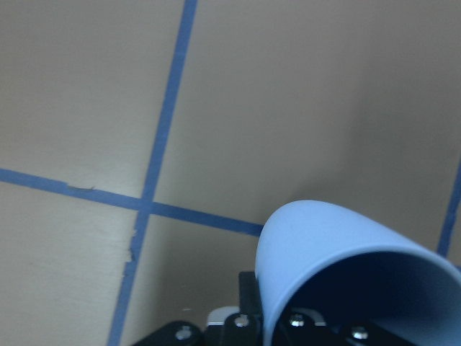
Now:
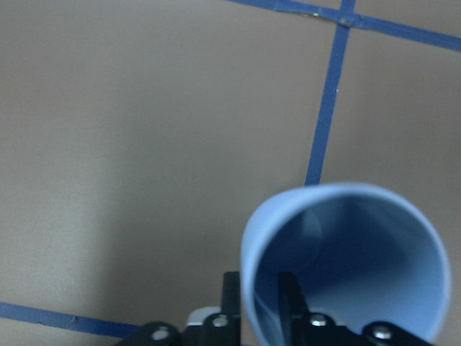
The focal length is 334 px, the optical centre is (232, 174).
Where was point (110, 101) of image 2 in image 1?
[304, 45]
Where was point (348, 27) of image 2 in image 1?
out of view
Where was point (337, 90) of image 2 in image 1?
out of view
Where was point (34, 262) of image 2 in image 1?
[238, 182]
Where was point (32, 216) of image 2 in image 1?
[236, 143]
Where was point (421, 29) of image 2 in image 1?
out of view
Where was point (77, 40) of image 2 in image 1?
out of view
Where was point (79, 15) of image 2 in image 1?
out of view
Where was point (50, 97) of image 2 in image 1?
[252, 41]
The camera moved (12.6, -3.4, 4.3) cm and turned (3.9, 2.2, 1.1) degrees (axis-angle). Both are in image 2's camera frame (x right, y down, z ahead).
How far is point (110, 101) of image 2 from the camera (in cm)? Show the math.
In image 1: (304, 45)
Lens distortion: small
With the camera's turn undone = (304, 45) rotated by (-3.9, -2.2, -1.1) degrees = (287, 70)
Shift in x = 287 - 110 = 177 px
Pixels from centre = 287 - 232 = 55 px
Depth = (focal length * move right - pixels from centre * move ahead) / shift = (334 * 12.6 - 55 * 4.3) / 177 = (4208.4 - 236.5) / 177 = 3971.9 / 177 = 22.4 cm
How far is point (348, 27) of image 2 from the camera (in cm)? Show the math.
In image 1: out of view, so can't triangulate
Depth ≈ 23.3 cm
